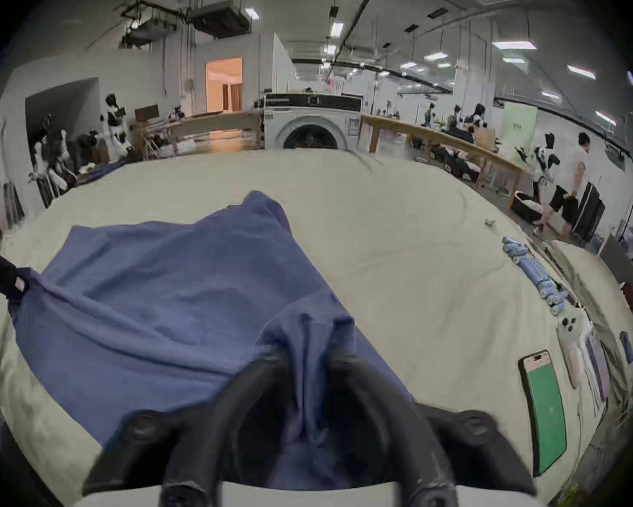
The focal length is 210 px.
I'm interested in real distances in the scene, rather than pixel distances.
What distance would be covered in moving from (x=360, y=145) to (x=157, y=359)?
1.40 metres

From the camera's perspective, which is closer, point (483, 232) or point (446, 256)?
point (446, 256)

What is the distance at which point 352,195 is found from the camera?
433 millimetres

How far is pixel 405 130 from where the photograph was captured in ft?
3.52

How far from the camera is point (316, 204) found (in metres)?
0.39

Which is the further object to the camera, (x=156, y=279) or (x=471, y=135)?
(x=471, y=135)

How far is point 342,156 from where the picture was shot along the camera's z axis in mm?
729

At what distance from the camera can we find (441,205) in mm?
457

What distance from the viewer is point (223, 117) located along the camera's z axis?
1.07 meters

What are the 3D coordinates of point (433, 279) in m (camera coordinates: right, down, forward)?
(0.157, 0.035, 0.249)

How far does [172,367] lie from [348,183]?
0.49m

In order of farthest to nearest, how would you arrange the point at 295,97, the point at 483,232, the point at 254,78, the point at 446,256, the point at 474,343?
the point at 254,78, the point at 295,97, the point at 483,232, the point at 446,256, the point at 474,343

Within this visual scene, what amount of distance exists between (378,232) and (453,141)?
132.9 cm

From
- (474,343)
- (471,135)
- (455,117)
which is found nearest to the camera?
(474,343)

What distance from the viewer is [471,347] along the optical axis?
0.17m

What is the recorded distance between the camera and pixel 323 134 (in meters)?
1.16

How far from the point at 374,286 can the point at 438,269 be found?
4.47 inches

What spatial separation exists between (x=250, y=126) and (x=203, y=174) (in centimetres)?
95.6

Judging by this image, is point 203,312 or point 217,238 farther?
point 217,238

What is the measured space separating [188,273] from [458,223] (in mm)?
494

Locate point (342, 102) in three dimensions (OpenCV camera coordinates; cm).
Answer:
(15.9, -88.4, 100.5)

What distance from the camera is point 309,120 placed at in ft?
3.52

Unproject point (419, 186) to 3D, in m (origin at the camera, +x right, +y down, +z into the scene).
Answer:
(0.303, -0.196, 0.543)
